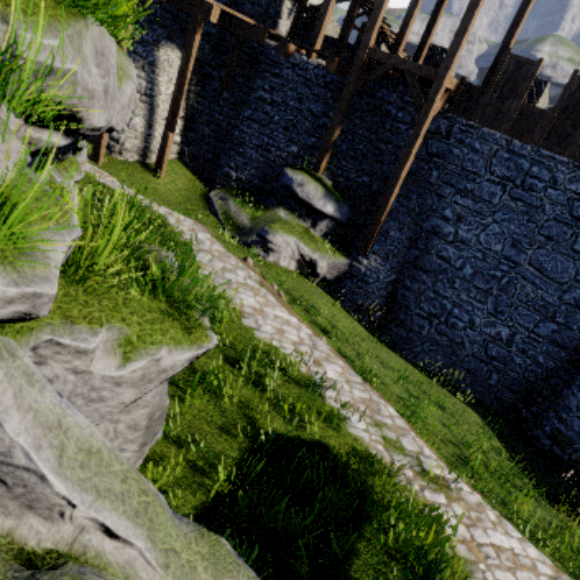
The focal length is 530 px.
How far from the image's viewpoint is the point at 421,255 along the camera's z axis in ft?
60.8

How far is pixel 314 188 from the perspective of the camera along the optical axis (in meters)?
18.6

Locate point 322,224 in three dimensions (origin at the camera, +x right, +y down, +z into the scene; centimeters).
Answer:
(117, -227, 1888)

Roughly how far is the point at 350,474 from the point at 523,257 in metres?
12.2

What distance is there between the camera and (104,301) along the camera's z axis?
4.57 meters

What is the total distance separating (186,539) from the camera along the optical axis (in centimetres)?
297

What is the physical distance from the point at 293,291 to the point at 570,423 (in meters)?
8.83

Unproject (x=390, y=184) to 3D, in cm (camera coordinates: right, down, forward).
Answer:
(332, -341, 1768)

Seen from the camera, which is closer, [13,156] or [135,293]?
[13,156]

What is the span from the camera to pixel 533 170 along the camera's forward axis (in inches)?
641

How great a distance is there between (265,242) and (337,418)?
1012 cm

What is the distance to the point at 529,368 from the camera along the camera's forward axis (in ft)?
55.0

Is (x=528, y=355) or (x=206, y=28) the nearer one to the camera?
(x=528, y=355)

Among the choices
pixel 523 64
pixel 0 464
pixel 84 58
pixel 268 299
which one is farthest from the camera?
pixel 523 64

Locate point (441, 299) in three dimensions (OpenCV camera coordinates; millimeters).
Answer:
(5243, 401, 18259)

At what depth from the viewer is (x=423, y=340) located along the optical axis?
61.5 feet

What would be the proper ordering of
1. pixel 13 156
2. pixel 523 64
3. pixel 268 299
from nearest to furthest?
pixel 13 156
pixel 268 299
pixel 523 64

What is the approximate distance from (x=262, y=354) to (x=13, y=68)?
6.76m

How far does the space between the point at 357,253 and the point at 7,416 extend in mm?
16912

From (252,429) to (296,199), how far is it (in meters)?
12.5

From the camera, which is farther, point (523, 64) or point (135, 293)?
point (523, 64)

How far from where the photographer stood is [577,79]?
15396 mm

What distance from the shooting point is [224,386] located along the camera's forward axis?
27.1 feet
